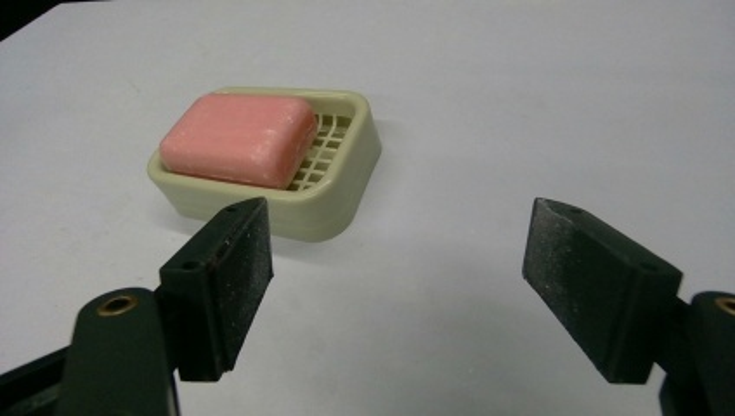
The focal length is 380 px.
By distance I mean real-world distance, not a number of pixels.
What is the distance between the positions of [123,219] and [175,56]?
204mm

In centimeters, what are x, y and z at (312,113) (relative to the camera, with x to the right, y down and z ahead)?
(-3.0, -5.3, 21.1)

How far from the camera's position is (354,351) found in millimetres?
163

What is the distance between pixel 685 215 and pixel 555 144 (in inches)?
2.67

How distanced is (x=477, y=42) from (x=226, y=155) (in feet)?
0.665

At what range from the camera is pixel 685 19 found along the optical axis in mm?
251

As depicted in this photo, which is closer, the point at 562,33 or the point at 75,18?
the point at 562,33

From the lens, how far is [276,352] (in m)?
0.169

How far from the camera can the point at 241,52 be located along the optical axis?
1.134 ft

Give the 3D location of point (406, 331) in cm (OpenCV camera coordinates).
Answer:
(1.7, 5.4, 16.3)

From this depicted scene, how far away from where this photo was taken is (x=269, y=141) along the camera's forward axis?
18.9 centimetres

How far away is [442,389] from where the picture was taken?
14.7 cm

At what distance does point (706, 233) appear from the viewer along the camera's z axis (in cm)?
16.3

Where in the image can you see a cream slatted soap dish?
[342,182]

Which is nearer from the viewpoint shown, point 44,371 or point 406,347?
point 44,371

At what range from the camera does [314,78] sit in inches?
11.61

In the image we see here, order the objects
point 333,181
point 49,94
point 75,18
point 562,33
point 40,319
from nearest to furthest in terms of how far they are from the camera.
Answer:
1. point 333,181
2. point 40,319
3. point 562,33
4. point 49,94
5. point 75,18

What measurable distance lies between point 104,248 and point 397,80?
222mm
